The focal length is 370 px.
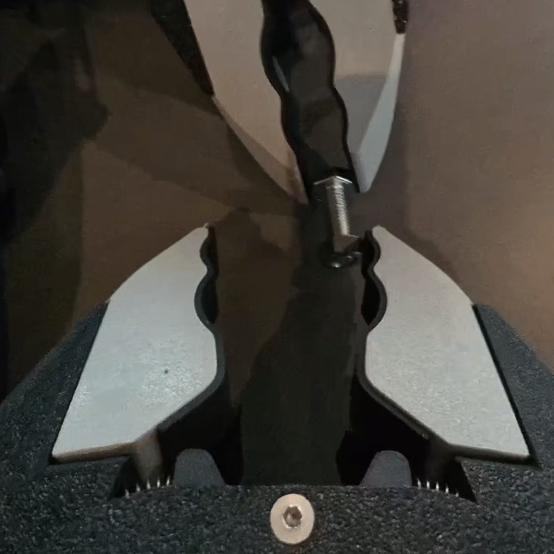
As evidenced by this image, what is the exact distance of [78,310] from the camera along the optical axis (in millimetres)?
162

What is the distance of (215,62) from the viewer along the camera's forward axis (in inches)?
5.22

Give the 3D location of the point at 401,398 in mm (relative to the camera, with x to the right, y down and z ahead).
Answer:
(23, 22, 68)

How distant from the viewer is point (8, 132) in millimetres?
193

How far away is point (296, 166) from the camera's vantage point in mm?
144

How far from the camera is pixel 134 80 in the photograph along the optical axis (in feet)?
0.639

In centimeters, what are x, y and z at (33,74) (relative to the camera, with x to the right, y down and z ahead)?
(-13.0, -11.0, 20.2)

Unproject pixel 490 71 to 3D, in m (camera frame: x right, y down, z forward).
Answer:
(0.105, -0.101, 0.174)

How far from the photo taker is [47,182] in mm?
182

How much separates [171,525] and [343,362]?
10.3 centimetres

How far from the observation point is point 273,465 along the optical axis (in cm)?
13.8

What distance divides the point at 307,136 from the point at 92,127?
0.108m

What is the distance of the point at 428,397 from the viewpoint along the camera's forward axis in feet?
0.222

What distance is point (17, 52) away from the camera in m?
0.208
